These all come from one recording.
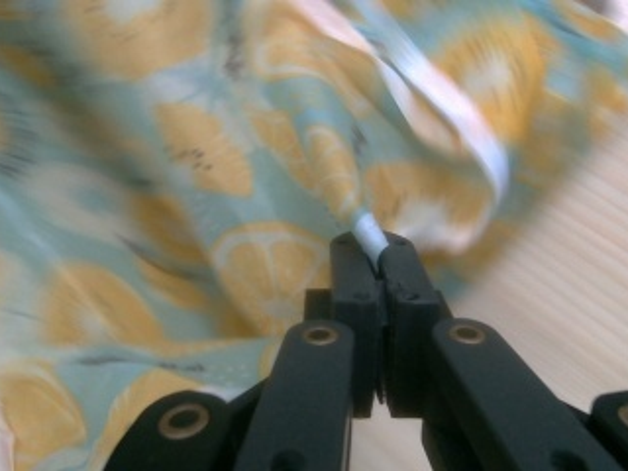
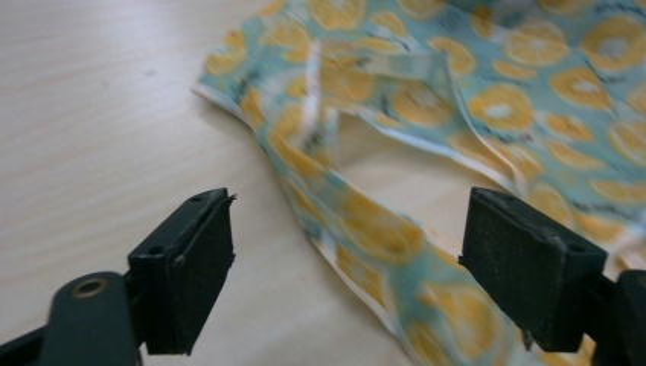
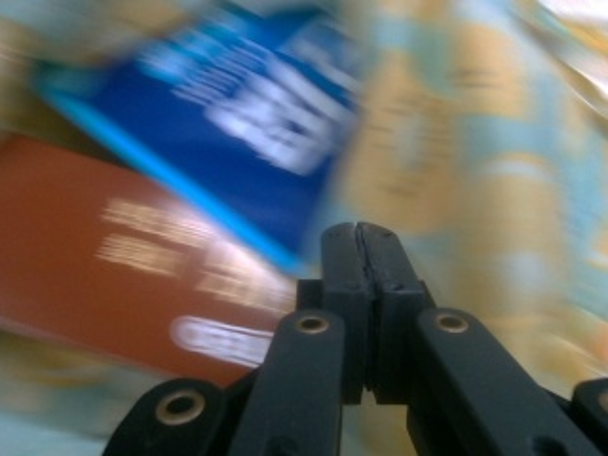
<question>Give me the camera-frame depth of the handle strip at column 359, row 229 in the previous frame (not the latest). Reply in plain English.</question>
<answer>178 mm.</answer>
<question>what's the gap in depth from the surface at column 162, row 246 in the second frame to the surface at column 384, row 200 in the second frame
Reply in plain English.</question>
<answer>Roughly 137 mm farther from the camera.</answer>
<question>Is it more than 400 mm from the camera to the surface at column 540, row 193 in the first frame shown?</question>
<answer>No</answer>
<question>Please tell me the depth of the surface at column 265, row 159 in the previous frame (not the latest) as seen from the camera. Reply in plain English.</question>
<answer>219 mm or so.</answer>
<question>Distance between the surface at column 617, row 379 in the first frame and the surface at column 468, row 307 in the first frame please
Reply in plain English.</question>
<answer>Somewhere around 67 mm.</answer>
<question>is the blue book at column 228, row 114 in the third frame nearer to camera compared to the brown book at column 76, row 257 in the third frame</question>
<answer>No</answer>
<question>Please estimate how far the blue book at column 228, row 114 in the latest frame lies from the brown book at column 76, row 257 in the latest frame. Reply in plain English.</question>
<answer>The distance is about 65 mm.</answer>
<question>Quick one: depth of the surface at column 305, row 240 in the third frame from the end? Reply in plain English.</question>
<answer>Roughly 169 mm from the viewpoint.</answer>
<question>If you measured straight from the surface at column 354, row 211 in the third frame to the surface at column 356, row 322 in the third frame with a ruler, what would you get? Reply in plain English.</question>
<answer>56 mm or so.</answer>
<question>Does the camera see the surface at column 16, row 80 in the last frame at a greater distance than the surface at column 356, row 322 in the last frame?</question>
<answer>Yes</answer>
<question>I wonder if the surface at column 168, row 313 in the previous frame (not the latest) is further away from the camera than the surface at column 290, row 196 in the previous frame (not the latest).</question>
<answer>No</answer>
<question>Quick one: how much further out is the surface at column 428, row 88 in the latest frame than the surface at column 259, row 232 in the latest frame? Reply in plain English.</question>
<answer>By about 29 mm.</answer>
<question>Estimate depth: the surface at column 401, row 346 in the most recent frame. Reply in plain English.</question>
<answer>76 mm from the camera.</answer>
